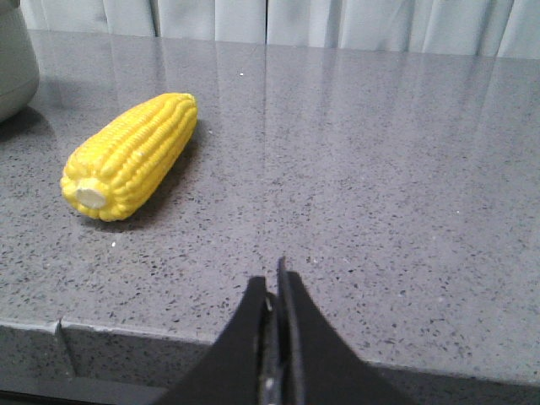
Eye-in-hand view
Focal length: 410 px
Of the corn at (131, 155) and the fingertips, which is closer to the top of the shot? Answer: the corn at (131, 155)
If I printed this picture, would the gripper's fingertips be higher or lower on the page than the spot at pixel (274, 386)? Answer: higher
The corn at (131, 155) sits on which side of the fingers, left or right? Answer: left
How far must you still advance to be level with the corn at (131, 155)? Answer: roughly 14.2 centimeters
